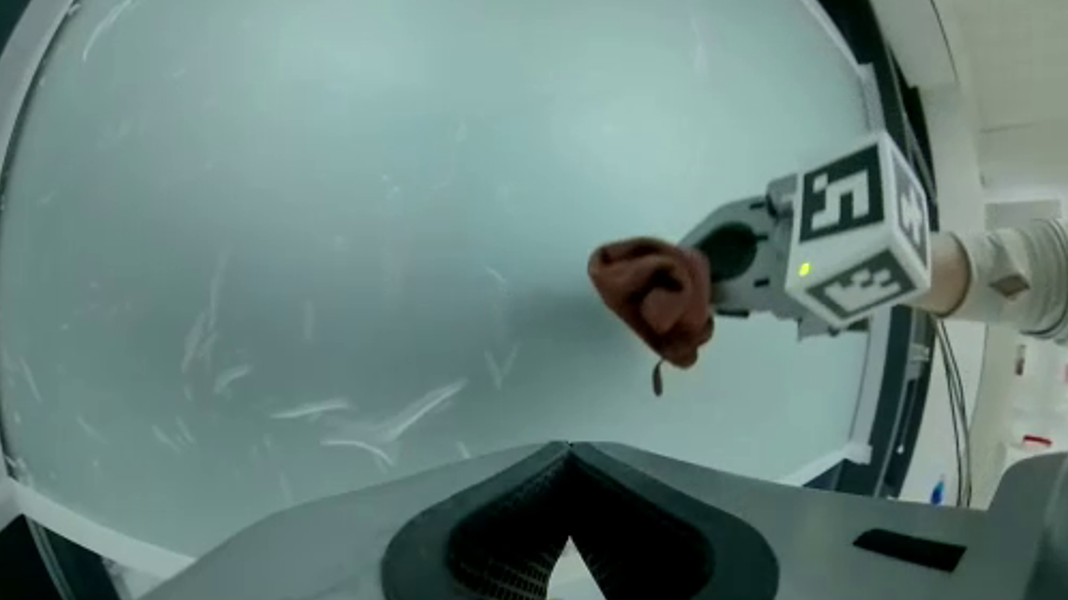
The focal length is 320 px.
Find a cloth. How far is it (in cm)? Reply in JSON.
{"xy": [655, 286], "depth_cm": 22.4}
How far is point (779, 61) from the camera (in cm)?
46.9
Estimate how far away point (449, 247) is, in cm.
25.6
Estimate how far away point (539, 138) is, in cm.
28.4
